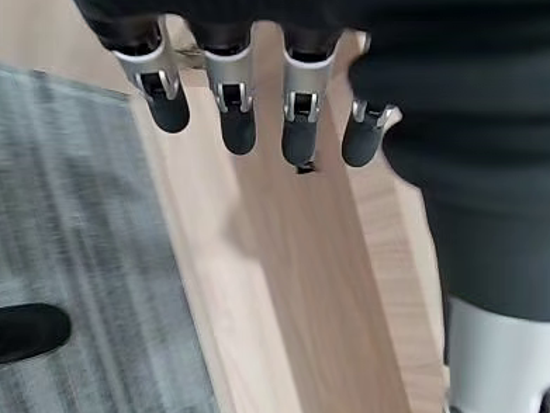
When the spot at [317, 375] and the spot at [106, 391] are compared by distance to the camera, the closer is the spot at [106, 391].
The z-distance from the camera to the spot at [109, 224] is 61.1 centimetres.
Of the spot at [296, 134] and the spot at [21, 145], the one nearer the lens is the spot at [296, 134].
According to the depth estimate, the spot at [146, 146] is 65.1 centimetres from the camera.
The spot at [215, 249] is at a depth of 62.6 centimetres.
